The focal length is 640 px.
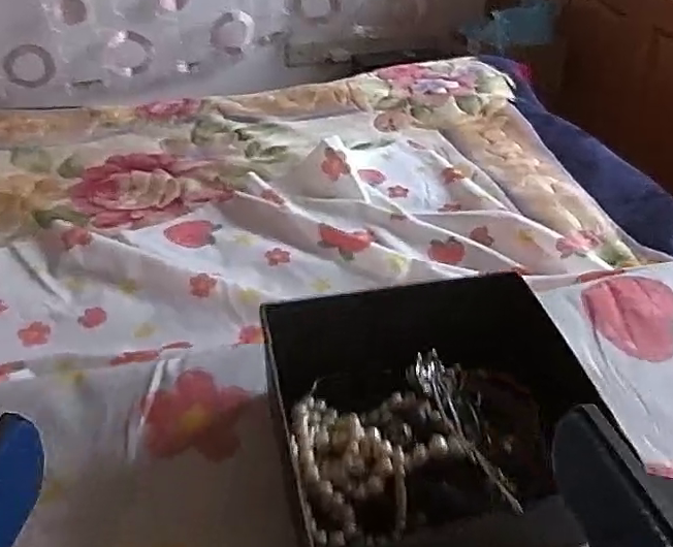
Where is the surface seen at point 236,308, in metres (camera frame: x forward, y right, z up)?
(0.742, -0.117, -0.041)

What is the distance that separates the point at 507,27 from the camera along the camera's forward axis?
5.587 ft

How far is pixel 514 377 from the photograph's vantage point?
30.1 cm

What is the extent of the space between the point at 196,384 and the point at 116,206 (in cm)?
69.9

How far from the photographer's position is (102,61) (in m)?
1.79

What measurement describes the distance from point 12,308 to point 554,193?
32.82 inches

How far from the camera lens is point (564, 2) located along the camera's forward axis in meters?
1.75

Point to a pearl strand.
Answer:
(352, 463)

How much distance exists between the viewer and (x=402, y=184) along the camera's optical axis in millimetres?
1015

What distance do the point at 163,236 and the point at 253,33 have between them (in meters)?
1.27

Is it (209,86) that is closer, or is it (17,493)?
(17,493)

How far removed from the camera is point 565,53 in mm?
1774

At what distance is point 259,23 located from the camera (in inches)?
75.22

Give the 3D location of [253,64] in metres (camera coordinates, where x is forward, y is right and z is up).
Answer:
(1.989, -0.269, 0.683)

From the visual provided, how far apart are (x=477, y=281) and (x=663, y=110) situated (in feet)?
4.97

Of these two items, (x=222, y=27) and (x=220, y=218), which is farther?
(x=222, y=27)

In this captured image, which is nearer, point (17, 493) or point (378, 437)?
point (17, 493)

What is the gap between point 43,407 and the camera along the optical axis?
11.70 inches
